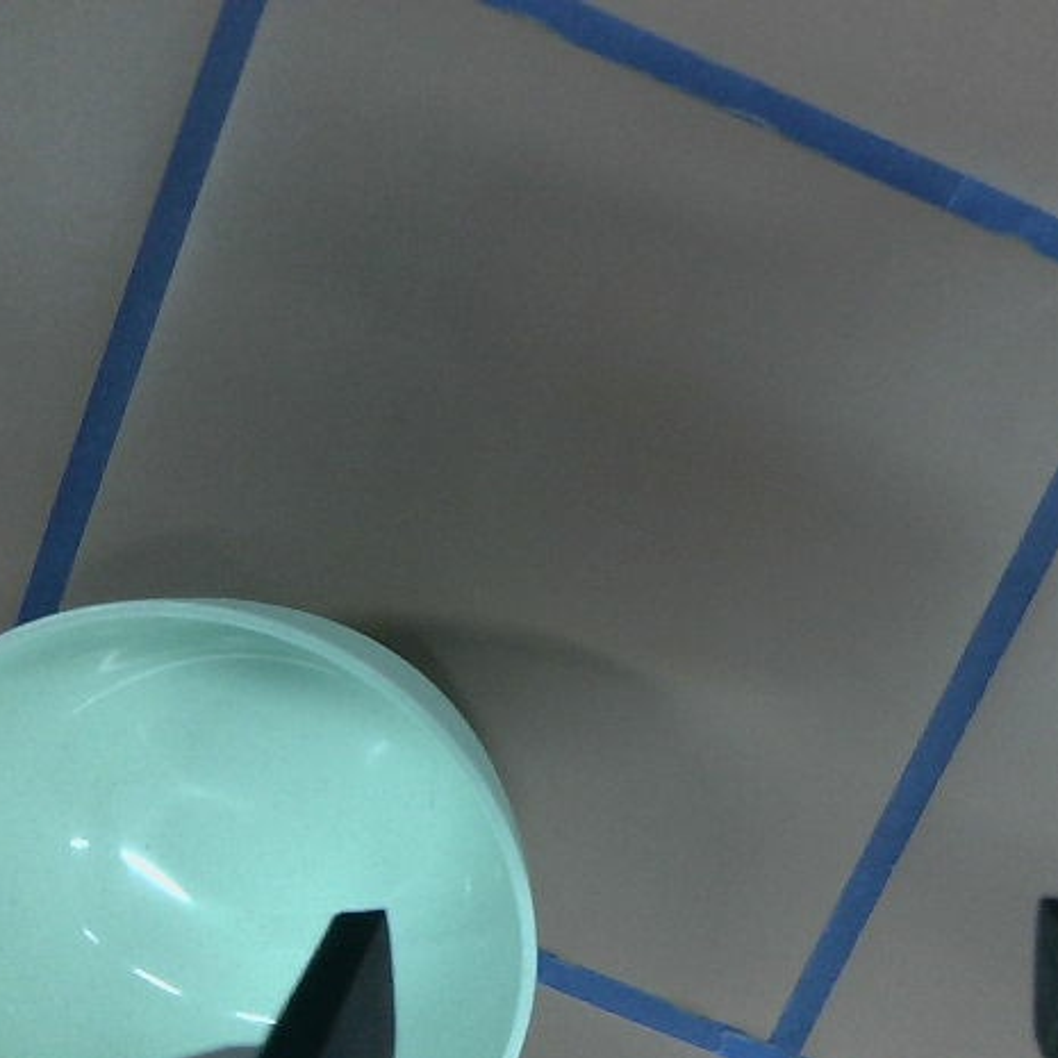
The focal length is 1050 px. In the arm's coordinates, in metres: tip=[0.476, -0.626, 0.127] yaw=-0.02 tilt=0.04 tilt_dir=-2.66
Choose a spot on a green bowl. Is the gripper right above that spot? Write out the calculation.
Green bowl: pixel (167, 865)
Going straight down, the gripper lands at: (692, 706)
Offset right in the image: about -0.139 m
Offset up in the image: about -0.038 m
Image right, in the arm's axes = (cos(yaw), sin(yaw)) = (cos(-0.02), sin(-0.02)) = (1.000, -0.020)
Image up, in the arm's axes = (-sin(yaw), cos(yaw)) = (0.020, 1.000)
Move = offset right * image right + offset up * image up = -0.139 * (1.000, -0.020) + (-0.038) * (0.020, 1.000) = (-0.140, -0.035) m
Goal = tip + move = (0.476, -0.626) + (-0.140, -0.035) = (0.336, -0.661) m
Length of the move = sqrt((-0.140)^2 + (-0.035)^2) = 0.144 m
Lined up (within 0.02 m)? 0.144 >= 0.02, so no
